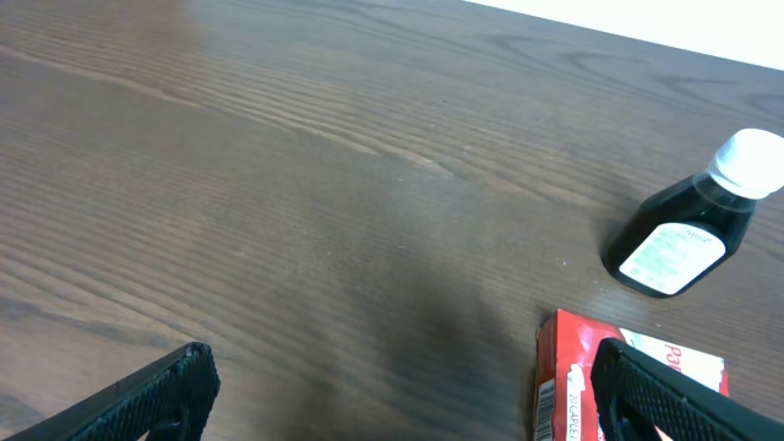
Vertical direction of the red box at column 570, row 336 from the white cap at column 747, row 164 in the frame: down
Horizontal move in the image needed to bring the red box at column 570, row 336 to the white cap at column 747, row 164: right.
